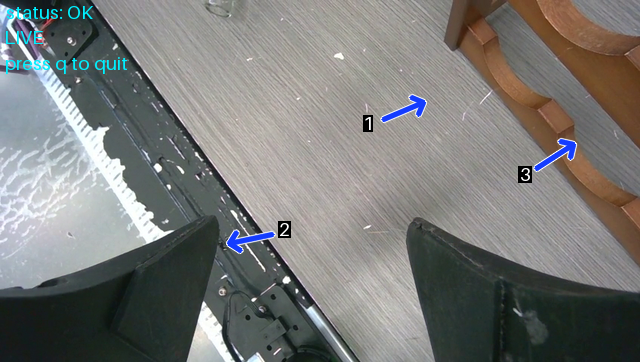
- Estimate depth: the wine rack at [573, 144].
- 10.5 inches
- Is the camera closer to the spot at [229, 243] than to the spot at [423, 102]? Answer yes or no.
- No
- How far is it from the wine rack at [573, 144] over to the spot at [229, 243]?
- 13.7 inches
